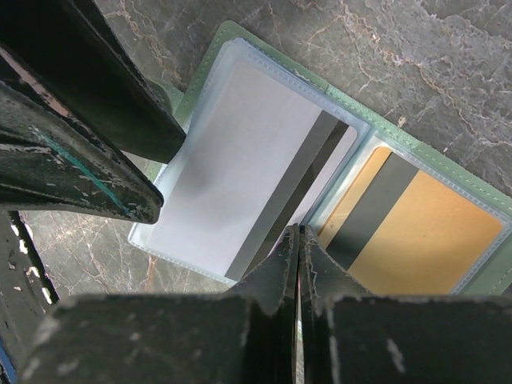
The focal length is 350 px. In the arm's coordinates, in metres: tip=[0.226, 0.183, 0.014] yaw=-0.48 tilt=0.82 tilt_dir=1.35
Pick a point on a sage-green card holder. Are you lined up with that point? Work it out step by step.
Sage-green card holder: at (291, 156)
Going straight down, the gripper lands at: (304, 228)
Error right in the image ≈ -0.004 m
Error up in the image ≈ 0.033 m
Image right, in the arm's axes = (cos(yaw), sin(yaw)) = (cos(-0.48), sin(-0.48)) = (0.887, -0.462)
Image up, in the arm's axes = (-sin(yaw), cos(yaw)) = (0.462, 0.887)
Move = error right × image right + error up × image up = -0.004 × (0.887, -0.462) + 0.033 × (0.462, 0.887) = (0.012, 0.031) m
New position = tip + move = (0.226, 0.183) + (0.012, 0.031) = (0.238, 0.214) m
Length of the move = √(0.012² + 0.031²) = 0.033 m
Lined up (within 0.02 m)? 0.033 ≥ 0.02, so no
